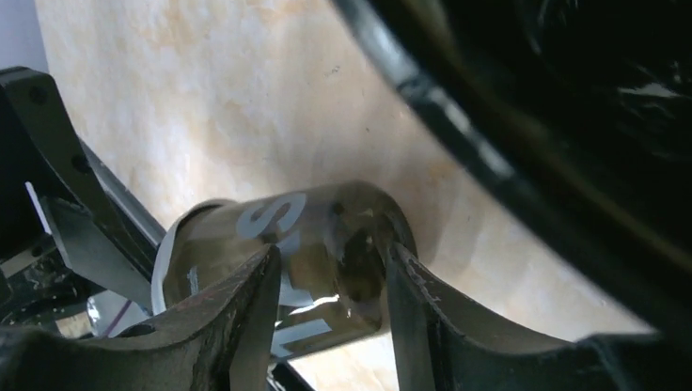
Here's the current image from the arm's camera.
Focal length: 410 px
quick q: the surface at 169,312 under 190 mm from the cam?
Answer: Yes
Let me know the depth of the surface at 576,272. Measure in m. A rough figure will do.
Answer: Approximately 0.15 m
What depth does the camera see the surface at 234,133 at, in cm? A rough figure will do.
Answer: Approximately 28 cm
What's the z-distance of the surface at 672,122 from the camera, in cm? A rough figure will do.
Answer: Approximately 12 cm
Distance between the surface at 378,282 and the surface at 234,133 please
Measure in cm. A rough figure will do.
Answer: Approximately 17 cm
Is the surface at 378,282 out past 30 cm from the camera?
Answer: No
